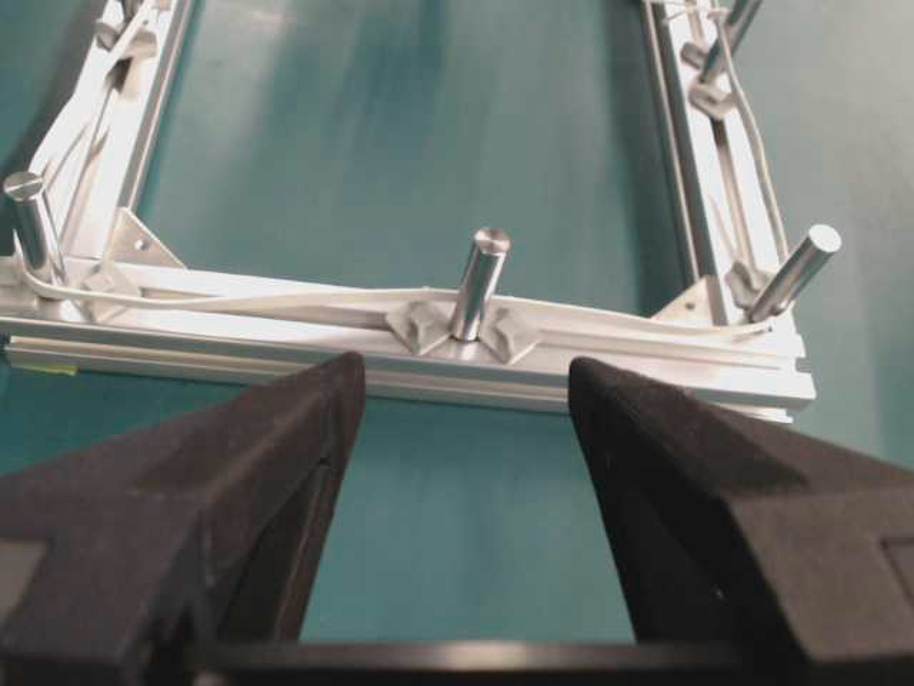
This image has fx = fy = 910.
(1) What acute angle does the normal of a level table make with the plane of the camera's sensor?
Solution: ~55 deg
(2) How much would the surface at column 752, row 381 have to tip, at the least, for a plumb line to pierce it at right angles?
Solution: ~9 deg
